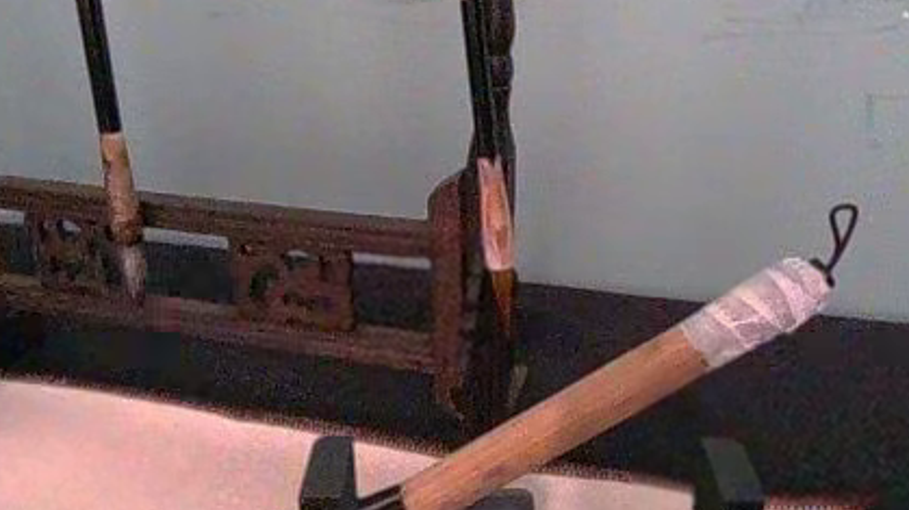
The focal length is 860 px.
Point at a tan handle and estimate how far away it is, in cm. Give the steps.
Location: (788, 291)
Opposite edges: (405, 504), (824, 275)
Span in pixels = sqrt((824 - 405)^2 + (504 - 275)^2) = 477 px
True span ≈ 11.6 cm
Depth = focal length * true span / span in pixels = 860 * 11.6 / 477 = 20.9 cm
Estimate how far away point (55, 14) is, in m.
0.490
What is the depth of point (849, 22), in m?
0.388
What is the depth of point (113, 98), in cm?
29.6
